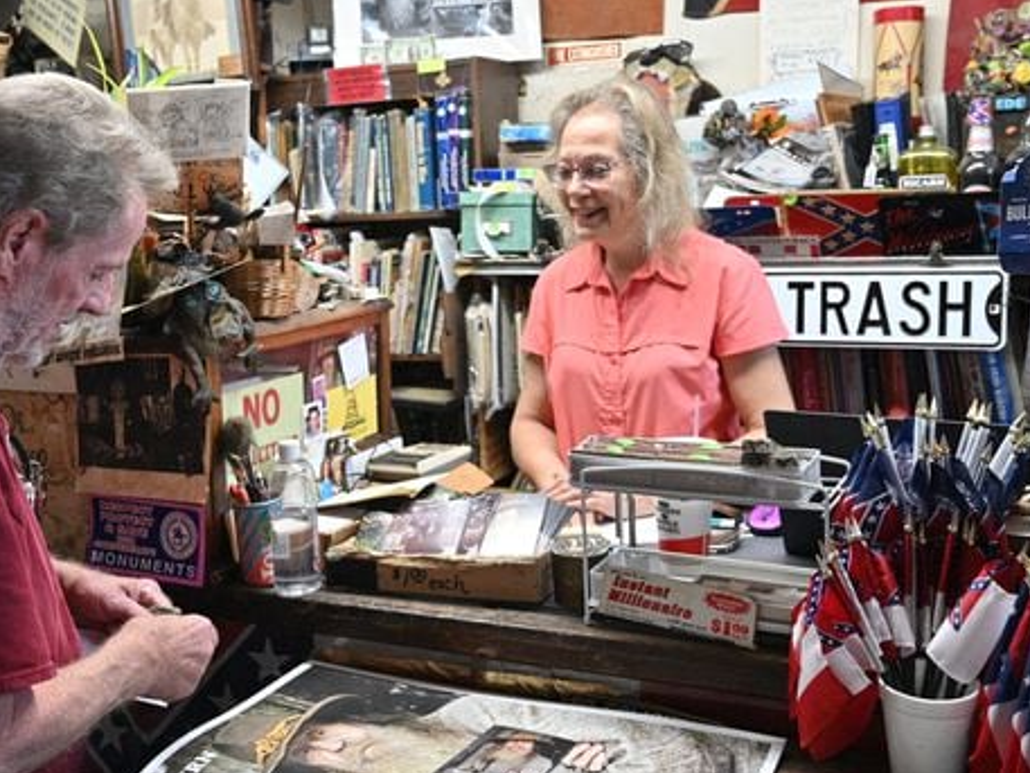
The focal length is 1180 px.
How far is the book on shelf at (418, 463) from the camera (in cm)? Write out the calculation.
Opposite edges: (364, 471), (470, 452)
Physical size: about 18.5 cm
Size in pixels = sqrt((470 - 364)^2 + (471 - 452)^2) = 108 px
Distance = focal length * physical size / size in pixels = 1180 * 18.5 / 108 = 202.1 cm
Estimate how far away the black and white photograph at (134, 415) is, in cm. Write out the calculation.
Opposite edges: (75, 414), (209, 414)
Physical size: about 19.1 cm
Size in pixels = 209 - 75 = 134 px
Distance = focal length * physical size / size in pixels = 1180 * 19.1 / 134 = 168.2 cm
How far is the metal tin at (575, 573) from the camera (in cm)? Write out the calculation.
Opposite edges: (595, 526), (558, 607)
Physical size: about 11.2 cm
Size in pixels = sqrt((595 - 558)^2 + (607 - 526)^2) = 89 px
Distance = focal length * physical size / size in pixels = 1180 * 11.2 / 89 = 148.5 cm
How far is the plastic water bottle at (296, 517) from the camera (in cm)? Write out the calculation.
Opposite edges: (290, 440), (298, 594)
Physical size: about 21.3 cm
Size in pixels = sqrt((298 - 290)^2 + (594 - 440)^2) = 154 px
Distance = focal length * physical size / size in pixels = 1180 * 21.3 / 154 = 163.2 cm
